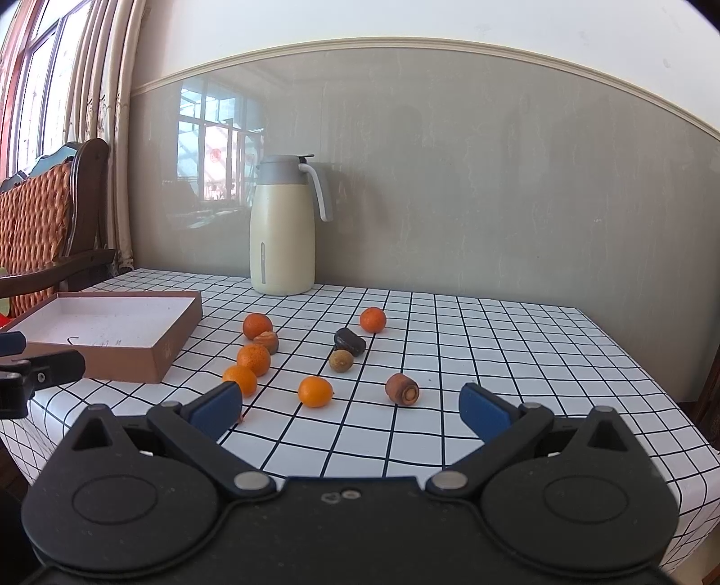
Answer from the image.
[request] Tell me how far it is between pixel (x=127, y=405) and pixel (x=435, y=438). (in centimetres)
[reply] About 31.5 centimetres apart.
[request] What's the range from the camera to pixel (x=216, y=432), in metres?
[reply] Maybe 0.103 metres.
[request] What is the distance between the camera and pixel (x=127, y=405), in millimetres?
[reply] Looks like 290 millimetres.
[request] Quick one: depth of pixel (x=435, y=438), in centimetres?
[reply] Depth: 28.2 centimetres.
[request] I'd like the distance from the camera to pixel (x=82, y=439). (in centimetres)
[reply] That's 6.0 centimetres.
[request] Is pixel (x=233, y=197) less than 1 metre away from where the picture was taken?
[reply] Yes
